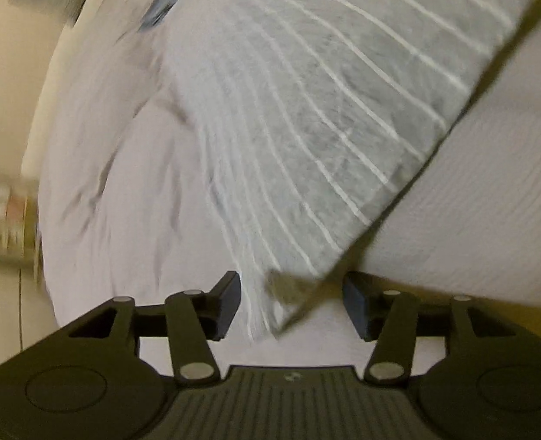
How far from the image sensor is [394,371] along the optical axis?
6.1 centimetres

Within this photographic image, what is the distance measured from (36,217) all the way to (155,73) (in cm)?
151.6

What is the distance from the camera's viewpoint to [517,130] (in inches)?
3.97

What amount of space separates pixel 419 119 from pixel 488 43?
0.052 m

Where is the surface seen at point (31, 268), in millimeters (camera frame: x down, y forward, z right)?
(324, 1617, -1503)

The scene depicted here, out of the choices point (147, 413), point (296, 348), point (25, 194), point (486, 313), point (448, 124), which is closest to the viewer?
point (147, 413)

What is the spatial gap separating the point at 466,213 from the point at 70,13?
136.7 cm

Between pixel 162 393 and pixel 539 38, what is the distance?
180mm

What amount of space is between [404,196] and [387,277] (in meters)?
0.039

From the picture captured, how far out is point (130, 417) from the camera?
4.7 cm

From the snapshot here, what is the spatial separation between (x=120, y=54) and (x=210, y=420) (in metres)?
0.680

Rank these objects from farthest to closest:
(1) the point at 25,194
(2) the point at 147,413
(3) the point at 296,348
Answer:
(1) the point at 25,194 > (3) the point at 296,348 > (2) the point at 147,413

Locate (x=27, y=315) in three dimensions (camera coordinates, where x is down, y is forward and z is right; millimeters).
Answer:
(553, 1405, -1381)

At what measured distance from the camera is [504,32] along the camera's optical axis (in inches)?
3.94

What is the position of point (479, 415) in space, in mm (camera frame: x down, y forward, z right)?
(36, 42, 36)

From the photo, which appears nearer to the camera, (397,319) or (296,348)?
(397,319)

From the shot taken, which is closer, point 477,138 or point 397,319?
point 397,319

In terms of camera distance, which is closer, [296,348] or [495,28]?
[495,28]

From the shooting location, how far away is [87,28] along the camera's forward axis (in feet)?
3.014

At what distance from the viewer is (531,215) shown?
0.314 feet

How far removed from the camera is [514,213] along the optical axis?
10.1 centimetres

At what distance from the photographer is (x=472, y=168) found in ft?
0.385

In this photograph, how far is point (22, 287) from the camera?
1501 millimetres
